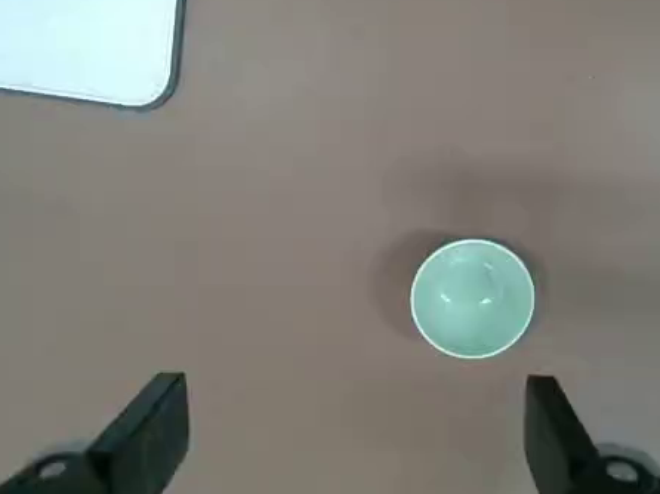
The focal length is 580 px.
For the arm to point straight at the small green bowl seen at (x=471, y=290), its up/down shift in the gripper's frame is 3.9 in down.
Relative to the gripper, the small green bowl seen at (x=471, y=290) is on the right.
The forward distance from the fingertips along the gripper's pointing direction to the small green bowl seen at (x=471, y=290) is 17.0 in.
